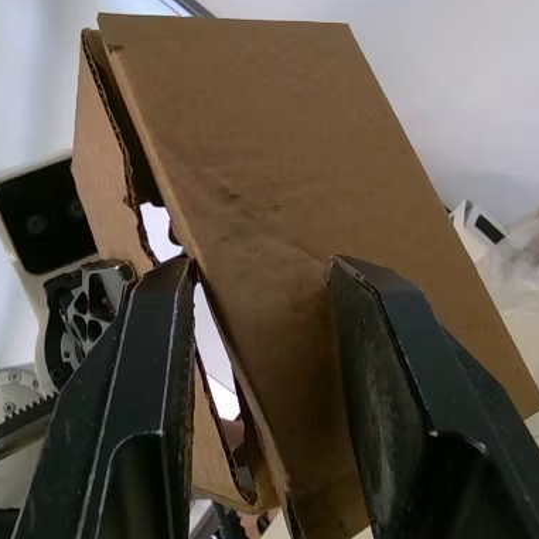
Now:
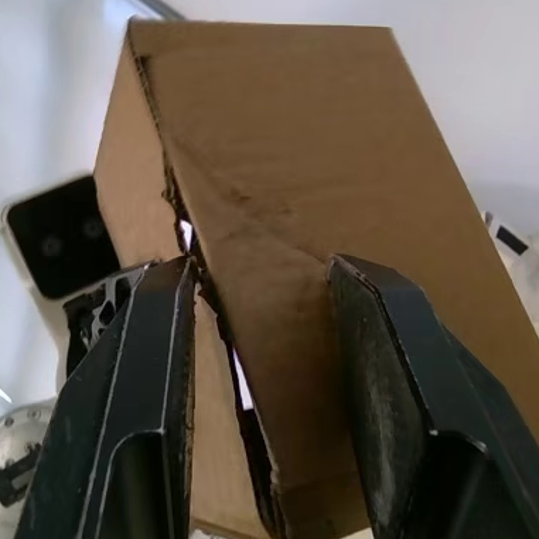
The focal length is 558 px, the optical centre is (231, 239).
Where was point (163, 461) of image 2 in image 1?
on the gripper
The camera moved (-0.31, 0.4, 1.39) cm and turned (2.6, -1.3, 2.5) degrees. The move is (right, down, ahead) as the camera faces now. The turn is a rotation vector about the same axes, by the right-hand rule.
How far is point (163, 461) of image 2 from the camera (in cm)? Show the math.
In image 1: it moves with the camera, so can't triangulate
Estimated depth ≈ 6.1 cm
